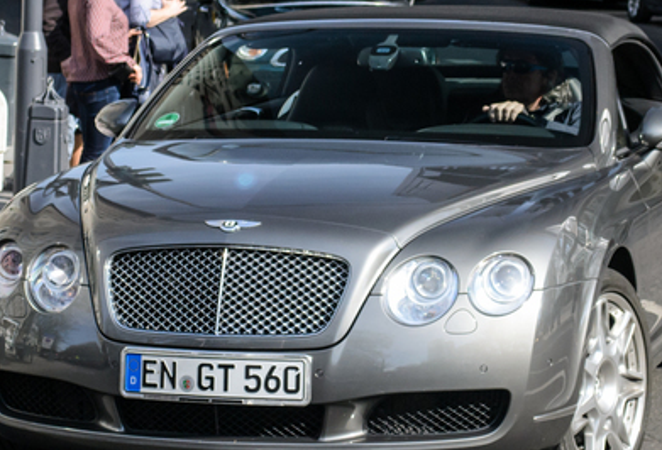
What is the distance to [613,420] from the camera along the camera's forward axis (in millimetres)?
5095

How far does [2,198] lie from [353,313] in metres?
6.50

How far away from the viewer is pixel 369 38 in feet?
20.0

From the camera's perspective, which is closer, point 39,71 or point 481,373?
point 481,373

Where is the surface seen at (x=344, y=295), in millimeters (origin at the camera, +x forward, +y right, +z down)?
(4540, 36, 184)

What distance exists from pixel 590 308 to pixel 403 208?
588mm

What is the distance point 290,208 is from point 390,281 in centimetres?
39

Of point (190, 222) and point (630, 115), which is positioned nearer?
point (190, 222)

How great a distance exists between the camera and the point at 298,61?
6.05 meters

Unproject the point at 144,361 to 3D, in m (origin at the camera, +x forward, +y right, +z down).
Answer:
(4.60, -0.50, 0.36)

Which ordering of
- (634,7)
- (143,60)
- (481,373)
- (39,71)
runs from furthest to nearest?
(634,7), (143,60), (39,71), (481,373)

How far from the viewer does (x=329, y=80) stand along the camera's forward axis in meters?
5.93

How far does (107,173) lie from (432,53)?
4.23 ft

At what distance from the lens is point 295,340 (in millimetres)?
4520

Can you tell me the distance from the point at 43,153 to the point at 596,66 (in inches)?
106

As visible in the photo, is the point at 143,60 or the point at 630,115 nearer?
the point at 630,115

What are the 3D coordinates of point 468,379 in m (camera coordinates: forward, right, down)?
(4.55, 0.36, 0.41)

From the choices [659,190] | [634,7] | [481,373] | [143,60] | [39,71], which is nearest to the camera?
[481,373]

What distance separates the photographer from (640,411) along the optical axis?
5.24m

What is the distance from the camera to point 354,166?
5207mm

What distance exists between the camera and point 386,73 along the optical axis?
593cm

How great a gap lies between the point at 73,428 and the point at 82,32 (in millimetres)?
4904

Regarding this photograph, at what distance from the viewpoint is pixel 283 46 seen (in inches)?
243
